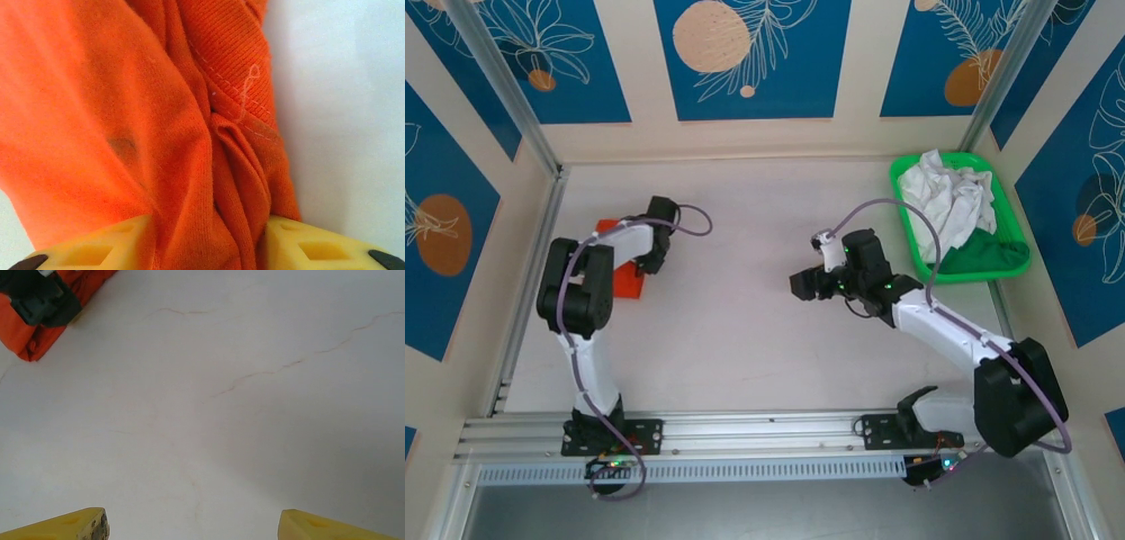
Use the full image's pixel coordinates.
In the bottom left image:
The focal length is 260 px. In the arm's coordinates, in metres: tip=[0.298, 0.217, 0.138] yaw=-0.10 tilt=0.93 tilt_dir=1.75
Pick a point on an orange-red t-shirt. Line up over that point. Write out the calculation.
Orange-red t-shirt: at (30, 333)
Where the gripper would land: (249, 532)
Gap right in the image: about -0.266 m
Gap up in the image: about 0.250 m
Image right, in the arm's axes = (cos(yaw), sin(yaw)) = (cos(-0.10), sin(-0.10)) = (0.995, -0.100)
Image up, in the arm's axes = (-sin(yaw), cos(yaw)) = (0.100, 0.995)
Move = gap right * image right + gap up * image up = -0.266 * (0.995, -0.100) + 0.250 * (0.100, 0.995) = (-0.240, 0.275) m
New position = tip + move = (0.298, 0.217) + (-0.240, 0.275) = (0.058, 0.492) m
Distance to move = sqrt((-0.240)^2 + 0.275^2) = 0.365 m
Lined up to begin with (within 0.02 m)? 0.365 >= 0.02, so no
